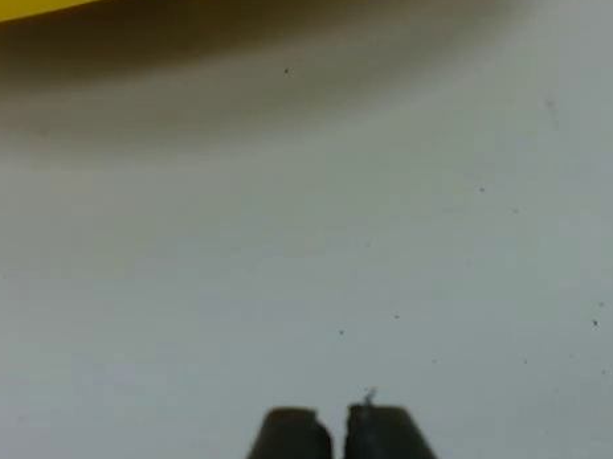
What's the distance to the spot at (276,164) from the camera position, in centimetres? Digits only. 36.3
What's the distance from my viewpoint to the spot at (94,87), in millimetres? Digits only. 409
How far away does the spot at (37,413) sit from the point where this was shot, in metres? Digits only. 0.305
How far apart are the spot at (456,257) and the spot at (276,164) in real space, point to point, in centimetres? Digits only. 7.0
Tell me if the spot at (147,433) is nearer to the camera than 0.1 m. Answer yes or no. no
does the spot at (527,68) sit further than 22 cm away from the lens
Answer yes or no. yes
